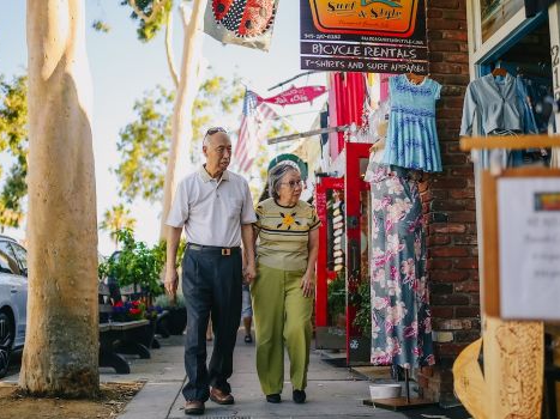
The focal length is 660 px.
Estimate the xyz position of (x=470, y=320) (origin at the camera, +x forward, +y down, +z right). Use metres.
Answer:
(5.50, 0.93, 1.59)

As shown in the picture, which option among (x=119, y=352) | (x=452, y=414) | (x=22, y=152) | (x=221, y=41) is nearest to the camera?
(x=452, y=414)

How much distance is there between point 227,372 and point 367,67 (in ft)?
9.30

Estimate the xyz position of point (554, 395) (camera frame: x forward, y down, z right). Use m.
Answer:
(2.83, 0.80, 1.18)

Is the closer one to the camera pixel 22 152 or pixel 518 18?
pixel 518 18

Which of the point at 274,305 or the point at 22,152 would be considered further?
the point at 22,152

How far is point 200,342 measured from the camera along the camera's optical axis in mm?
5101

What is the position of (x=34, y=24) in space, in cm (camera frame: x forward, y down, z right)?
(585, -165, -219)

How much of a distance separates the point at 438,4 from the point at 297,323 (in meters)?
3.06

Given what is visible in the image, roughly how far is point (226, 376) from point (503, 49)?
351 centimetres

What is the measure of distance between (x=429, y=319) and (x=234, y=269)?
64.8 inches

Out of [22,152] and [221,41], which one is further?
[22,152]

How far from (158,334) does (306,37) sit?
29.3 feet

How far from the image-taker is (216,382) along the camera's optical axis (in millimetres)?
5469

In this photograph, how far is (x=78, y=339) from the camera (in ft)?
18.7

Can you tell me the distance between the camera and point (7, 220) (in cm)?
3650

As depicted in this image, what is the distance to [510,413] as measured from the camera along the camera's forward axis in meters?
2.80

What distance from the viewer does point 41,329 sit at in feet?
18.4

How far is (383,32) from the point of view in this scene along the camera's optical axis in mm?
5699

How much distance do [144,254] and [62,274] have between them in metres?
5.95

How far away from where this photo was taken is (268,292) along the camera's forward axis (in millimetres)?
5480

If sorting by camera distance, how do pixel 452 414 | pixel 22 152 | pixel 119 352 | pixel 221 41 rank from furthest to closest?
pixel 22 152 → pixel 119 352 → pixel 221 41 → pixel 452 414

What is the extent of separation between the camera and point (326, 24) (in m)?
5.62
